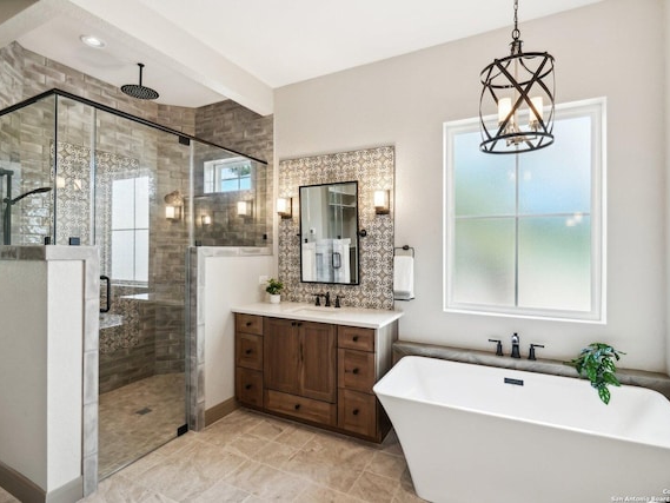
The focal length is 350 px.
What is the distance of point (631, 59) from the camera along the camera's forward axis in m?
2.35

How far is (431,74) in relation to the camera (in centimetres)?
297

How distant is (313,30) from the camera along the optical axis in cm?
276

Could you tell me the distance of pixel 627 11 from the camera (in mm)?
2360

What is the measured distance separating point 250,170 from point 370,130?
126cm

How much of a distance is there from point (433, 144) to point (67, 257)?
8.81 feet

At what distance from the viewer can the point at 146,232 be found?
295 centimetres

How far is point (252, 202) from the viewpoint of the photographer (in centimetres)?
360

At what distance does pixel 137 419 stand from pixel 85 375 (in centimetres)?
99

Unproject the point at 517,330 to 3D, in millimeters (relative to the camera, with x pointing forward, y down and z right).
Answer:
(2673, 598, 1389)

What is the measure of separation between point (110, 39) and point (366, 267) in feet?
9.14

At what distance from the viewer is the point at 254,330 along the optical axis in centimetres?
309

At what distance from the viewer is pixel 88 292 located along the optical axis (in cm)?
205

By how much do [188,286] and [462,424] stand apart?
220 centimetres

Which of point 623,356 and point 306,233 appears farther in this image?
point 306,233

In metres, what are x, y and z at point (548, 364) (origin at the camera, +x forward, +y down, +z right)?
(2.44, 0.78, 1.48)

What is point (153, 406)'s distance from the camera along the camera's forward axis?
298 centimetres

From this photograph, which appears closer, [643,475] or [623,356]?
[643,475]

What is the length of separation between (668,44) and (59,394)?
4.19 meters

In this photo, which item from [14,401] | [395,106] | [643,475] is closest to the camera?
[643,475]

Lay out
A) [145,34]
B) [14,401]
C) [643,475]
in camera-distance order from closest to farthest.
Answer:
[643,475] < [14,401] < [145,34]

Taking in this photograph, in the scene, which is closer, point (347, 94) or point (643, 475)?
point (643, 475)

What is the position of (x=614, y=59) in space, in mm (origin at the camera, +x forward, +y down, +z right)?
(2399, -1311, 1907)
